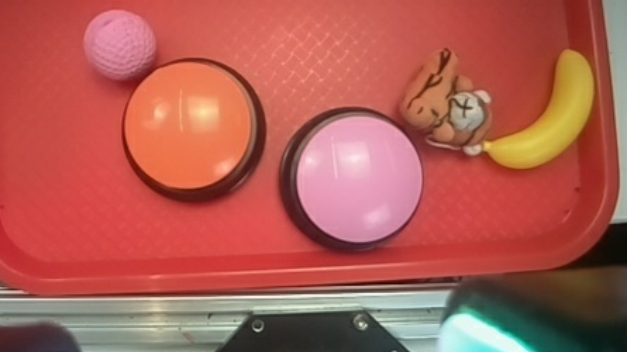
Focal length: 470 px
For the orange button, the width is 3.1 in.
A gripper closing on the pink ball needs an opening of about 1.6 in.
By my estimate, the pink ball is 10.1 in from the camera.
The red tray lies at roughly 11.3 in from the camera.
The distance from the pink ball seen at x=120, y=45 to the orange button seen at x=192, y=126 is 2.4 in.
